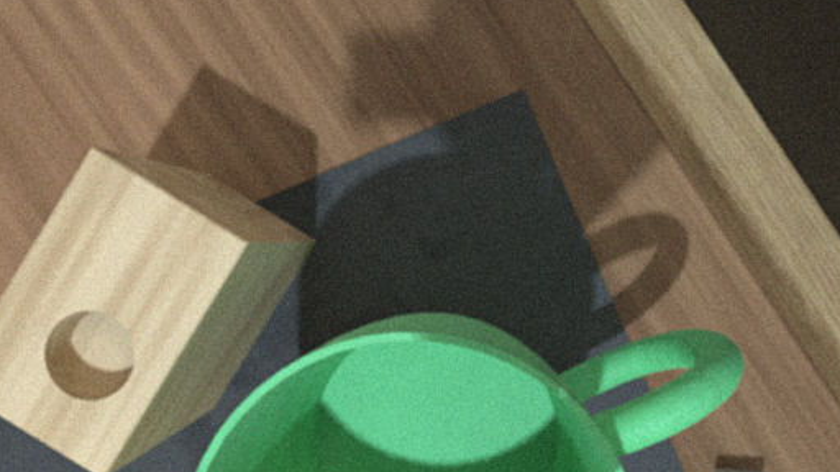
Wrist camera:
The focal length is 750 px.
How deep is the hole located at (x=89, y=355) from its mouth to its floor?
about 1.1 cm
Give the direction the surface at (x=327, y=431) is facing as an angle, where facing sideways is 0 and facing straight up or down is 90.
about 90 deg
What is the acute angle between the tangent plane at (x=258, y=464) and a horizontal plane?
about 87 deg
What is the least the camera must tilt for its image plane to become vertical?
about 86 deg
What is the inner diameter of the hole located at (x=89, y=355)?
about 2.0 cm
